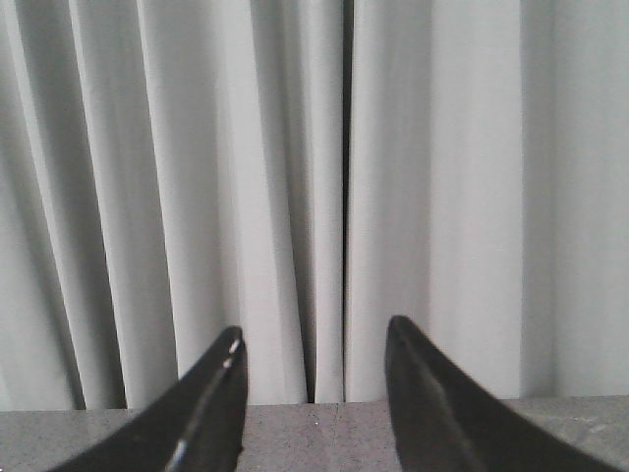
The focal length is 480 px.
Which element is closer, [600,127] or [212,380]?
[212,380]

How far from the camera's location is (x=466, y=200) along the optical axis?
65.0cm

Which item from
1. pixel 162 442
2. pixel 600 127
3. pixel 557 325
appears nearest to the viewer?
pixel 162 442

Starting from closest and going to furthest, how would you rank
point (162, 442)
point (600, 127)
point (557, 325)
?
point (162, 442) < point (600, 127) < point (557, 325)

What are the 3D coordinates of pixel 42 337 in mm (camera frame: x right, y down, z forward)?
(-397, 167, 722)

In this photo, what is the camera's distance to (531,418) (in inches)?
23.85

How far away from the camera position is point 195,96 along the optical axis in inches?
25.78

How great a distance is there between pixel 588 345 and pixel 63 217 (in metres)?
0.754

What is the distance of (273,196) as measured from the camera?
0.646 meters

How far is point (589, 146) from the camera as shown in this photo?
62.6 centimetres

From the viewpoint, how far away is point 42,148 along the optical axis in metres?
0.663

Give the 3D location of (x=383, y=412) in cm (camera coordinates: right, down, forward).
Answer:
(9.6, 25.0, 64.8)

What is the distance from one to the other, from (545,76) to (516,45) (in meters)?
0.059

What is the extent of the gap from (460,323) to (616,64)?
15.04 inches

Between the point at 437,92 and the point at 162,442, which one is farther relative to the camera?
the point at 437,92

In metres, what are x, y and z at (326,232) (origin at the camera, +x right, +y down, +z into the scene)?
(0.020, 0.011, 0.649)

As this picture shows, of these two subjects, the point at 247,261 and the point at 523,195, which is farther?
the point at 247,261

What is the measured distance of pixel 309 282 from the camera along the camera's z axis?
0.685 m

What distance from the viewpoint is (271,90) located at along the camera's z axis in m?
0.632

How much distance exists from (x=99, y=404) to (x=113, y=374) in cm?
4.6

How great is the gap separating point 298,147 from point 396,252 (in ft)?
0.649

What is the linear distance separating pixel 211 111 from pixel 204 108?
0.034 ft

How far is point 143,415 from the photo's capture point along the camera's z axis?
76mm
